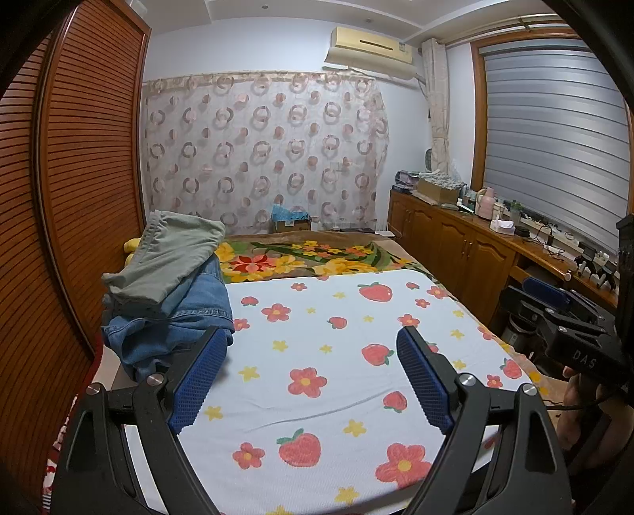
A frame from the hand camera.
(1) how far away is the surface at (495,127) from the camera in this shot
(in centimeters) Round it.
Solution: about 127 centimeters
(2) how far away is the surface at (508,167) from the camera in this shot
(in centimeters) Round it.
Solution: about 128 centimeters
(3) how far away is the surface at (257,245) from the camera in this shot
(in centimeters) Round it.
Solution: about 136 centimeters
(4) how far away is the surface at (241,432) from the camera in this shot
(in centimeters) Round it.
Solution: about 22 centimeters
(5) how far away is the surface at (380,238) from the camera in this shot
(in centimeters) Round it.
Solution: about 159 centimeters
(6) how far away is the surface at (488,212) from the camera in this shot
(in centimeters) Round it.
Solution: about 138 centimeters
